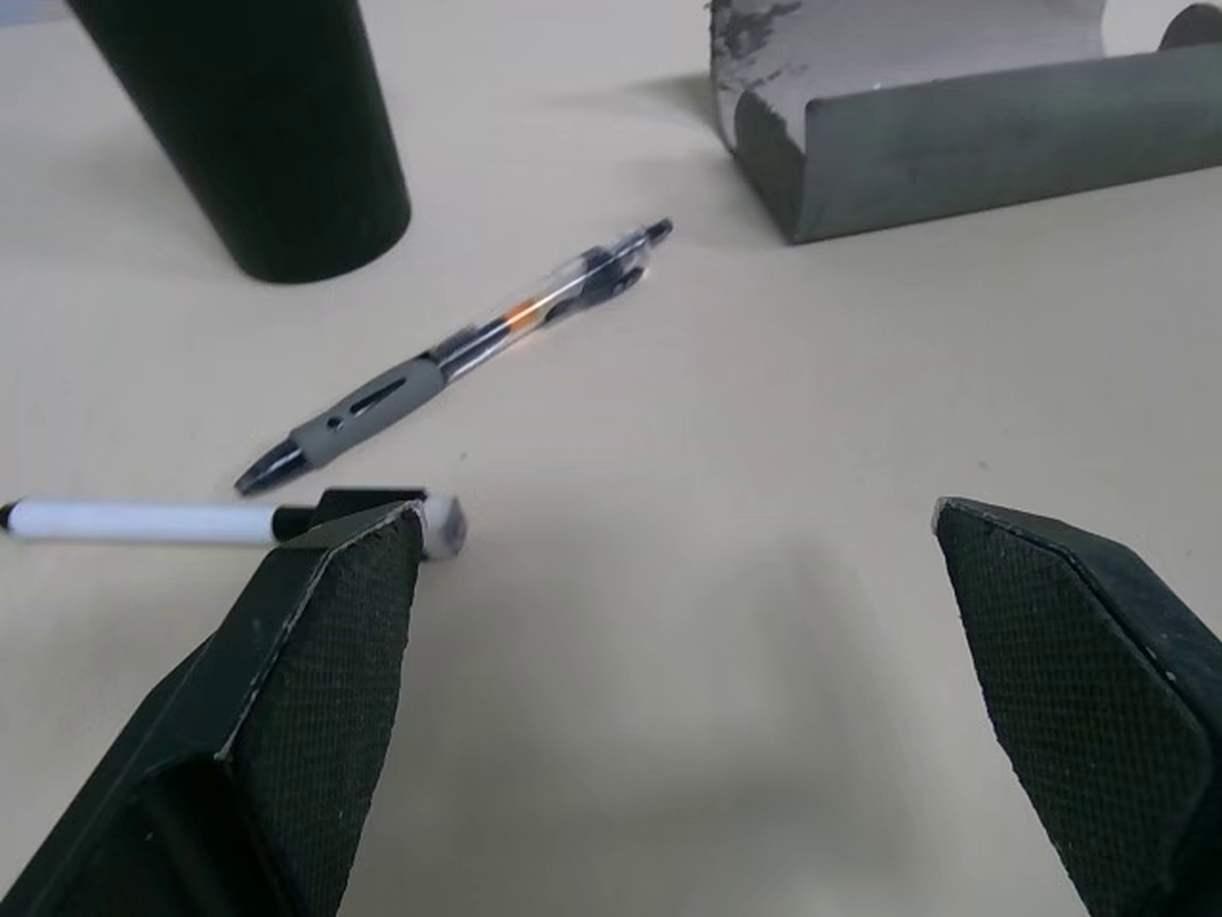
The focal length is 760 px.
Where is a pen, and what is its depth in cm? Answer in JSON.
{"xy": [596, 276], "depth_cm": 22.8}
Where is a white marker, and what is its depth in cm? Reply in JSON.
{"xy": [31, 520], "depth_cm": 18.5}
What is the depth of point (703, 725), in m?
0.140
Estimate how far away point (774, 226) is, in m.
0.254
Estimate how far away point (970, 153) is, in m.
0.229
